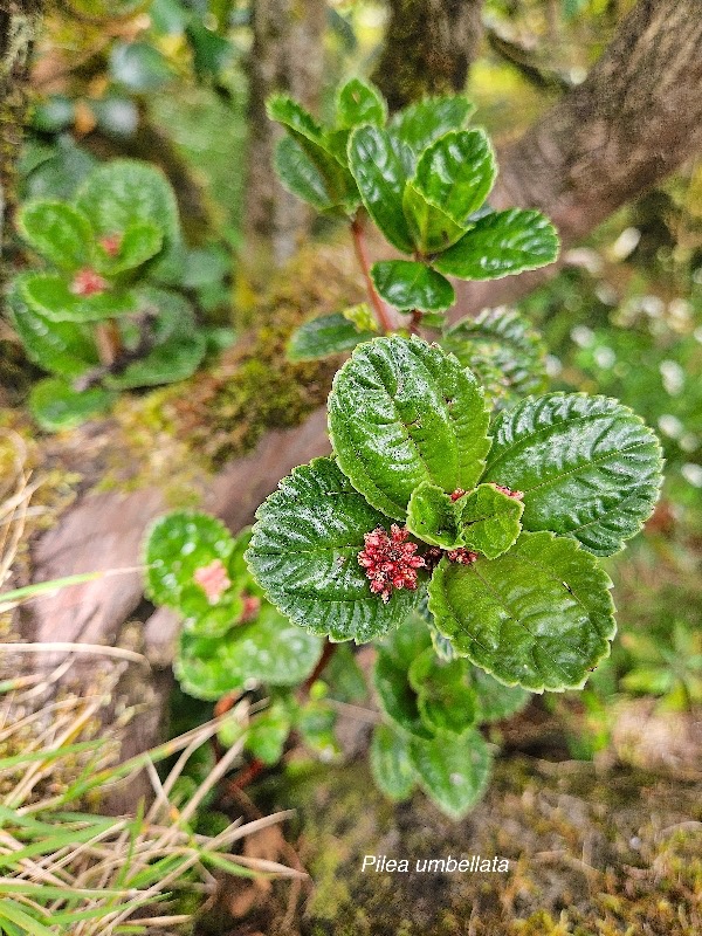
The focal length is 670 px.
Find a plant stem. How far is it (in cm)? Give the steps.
Position in the image: (367, 275)
Endpoints: (352, 220), (386, 334)
Span in pixels = √((386 - 352)² + (334 - 220)²) = 119 px
Real span ≈ 3.4 cm
Depth = focal length · real span / span in pixels = 670 · 3.4 / 119 = 19.1 cm
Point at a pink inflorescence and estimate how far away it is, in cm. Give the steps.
Position in the image: (390, 561)
Endpoints: (382, 527), (386, 601)
Span in pixels = √((386 - 382)² + (601 - 527)²) = 74 px
Real span ≈ 1.6 cm
Depth = focal length · real span / span in pixels = 670 · 1.6 / 74 = 14.5 cm
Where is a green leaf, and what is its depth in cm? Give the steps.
Position in the image: (321, 555)
Endpoints: (286, 477), (360, 641)
Span in pixels = √((360 - 286)² + (641 - 477)²) = 180 px
Real span ≈ 3.8 cm
Depth = focal length · real span / span in pixels = 670 · 3.8 / 180 = 14.1 cm
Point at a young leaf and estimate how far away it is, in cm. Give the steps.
Position in the image: (528, 612)
Endpoints: (429, 596), (614, 626)
Span in pixels = √((614 - 429)² + (626 - 596)²) = 187 px
Real span ≈ 3.7 cm
Depth = focal length · real span / span in pixels = 670 · 3.7 / 187 = 13.3 cm
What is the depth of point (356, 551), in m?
0.14
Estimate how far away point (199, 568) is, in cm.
20.3
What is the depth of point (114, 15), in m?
0.25
